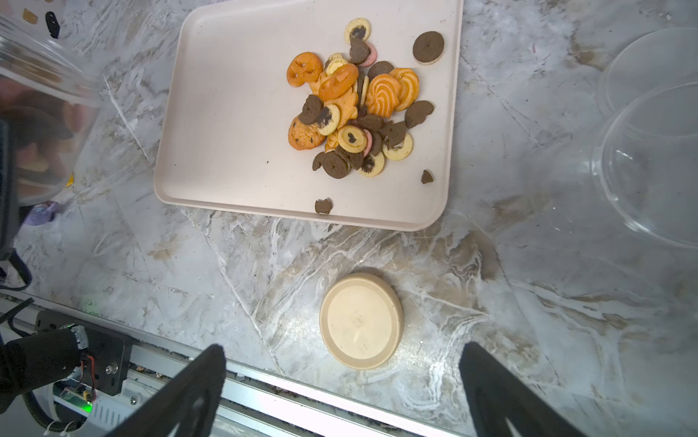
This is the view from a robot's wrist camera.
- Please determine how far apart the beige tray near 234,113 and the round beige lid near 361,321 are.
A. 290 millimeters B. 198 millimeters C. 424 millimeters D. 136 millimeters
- A. 290 millimeters
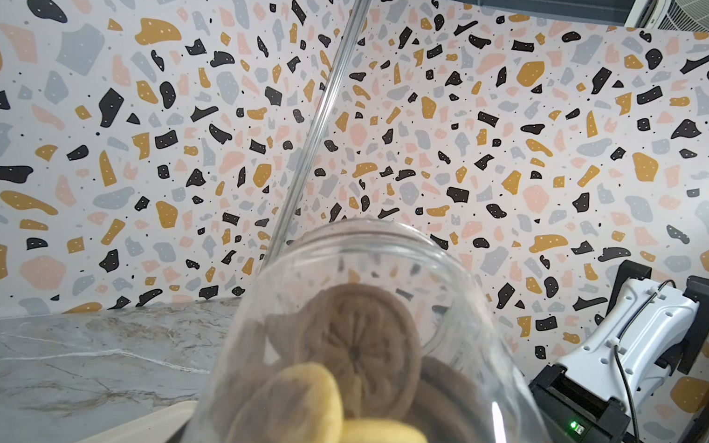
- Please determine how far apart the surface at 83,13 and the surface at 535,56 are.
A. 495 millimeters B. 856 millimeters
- B. 856 millimeters
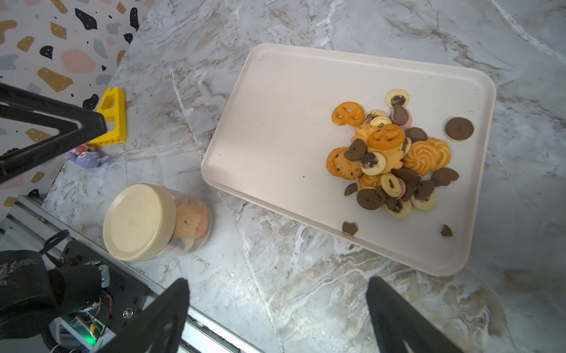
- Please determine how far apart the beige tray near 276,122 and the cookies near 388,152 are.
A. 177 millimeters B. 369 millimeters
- A. 177 millimeters
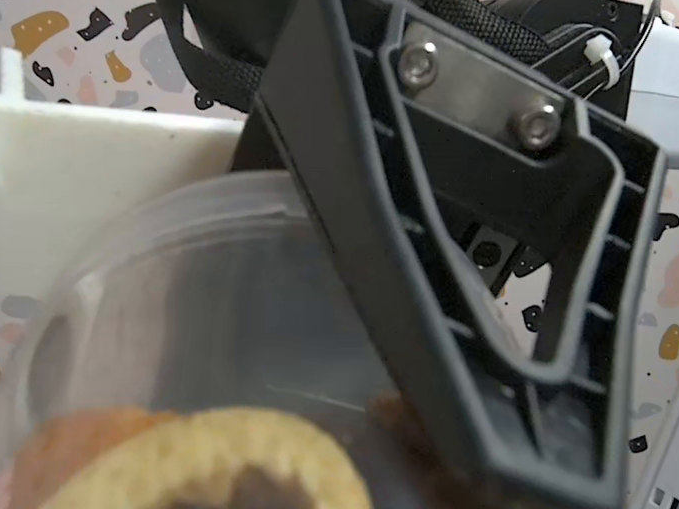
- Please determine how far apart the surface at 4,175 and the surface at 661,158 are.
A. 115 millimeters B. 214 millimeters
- A. 115 millimeters
